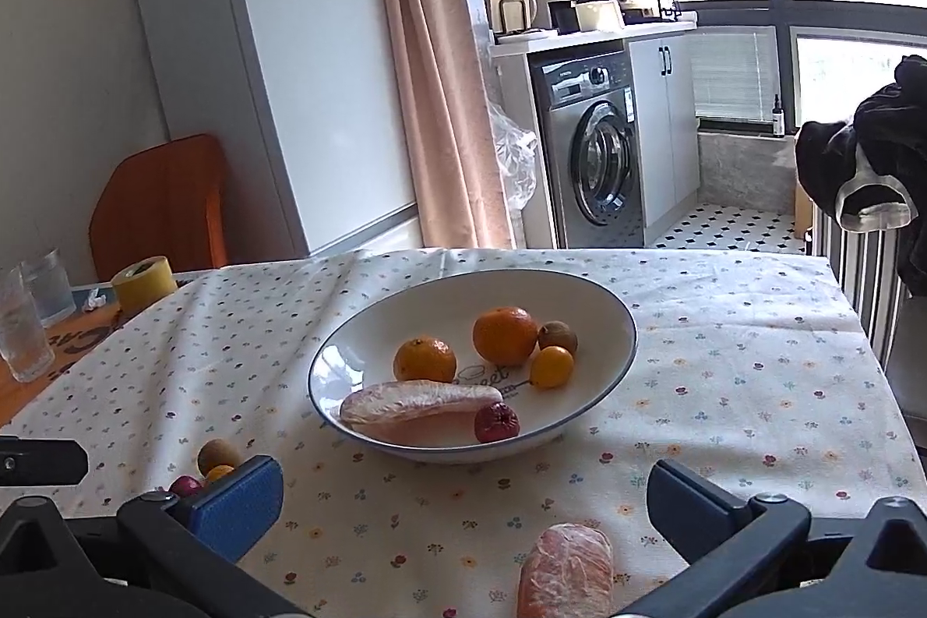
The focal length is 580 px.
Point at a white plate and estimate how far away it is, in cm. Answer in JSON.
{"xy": [357, 358], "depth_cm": 40.6}
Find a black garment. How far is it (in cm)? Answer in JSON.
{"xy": [914, 132], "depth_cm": 78.6}
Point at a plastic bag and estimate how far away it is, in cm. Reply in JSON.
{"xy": [516, 146], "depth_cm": 156.7}
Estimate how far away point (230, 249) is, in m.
1.351
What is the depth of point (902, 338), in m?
0.801
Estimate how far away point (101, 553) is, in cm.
7.5
